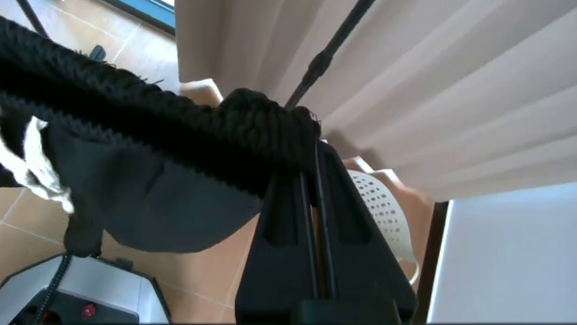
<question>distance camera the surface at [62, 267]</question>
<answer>About 83.6 centimeters from the camera.</answer>
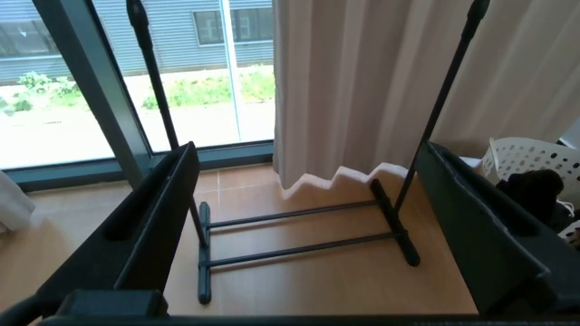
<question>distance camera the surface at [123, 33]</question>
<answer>About 105.4 centimeters from the camera.</answer>
